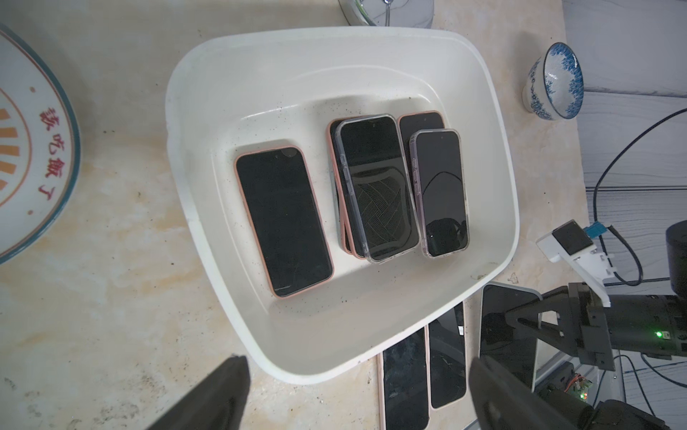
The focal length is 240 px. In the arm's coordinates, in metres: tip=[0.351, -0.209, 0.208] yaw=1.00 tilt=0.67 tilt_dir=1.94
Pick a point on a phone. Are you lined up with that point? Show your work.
Phone: at (280, 202)
Where the gripper would land, going straight down: (279, 283)
Gap right in the picture ≈ -0.001 m
Gap up in the picture ≈ 0.080 m
Picture right, in the arm's axes = (cos(yaw), sin(yaw)) = (cos(1.00), sin(1.00)) = (0.540, 0.841)
Picture up, in the arm's axes = (-sin(yaw), cos(yaw)) = (-0.841, 0.540)
Move = gap right * picture right + gap up * picture up = -0.001 * (0.540, 0.841) + 0.080 * (-0.841, 0.540) = (-0.068, 0.042) m
New position = tip + move = (0.351, -0.209) + (-0.068, 0.042) = (0.283, -0.167) m
Length of the move = sqrt((-0.068)^2 + 0.042^2) = 0.080 m
Lined up (within 0.02 m)? 0.080 >= 0.02, so no
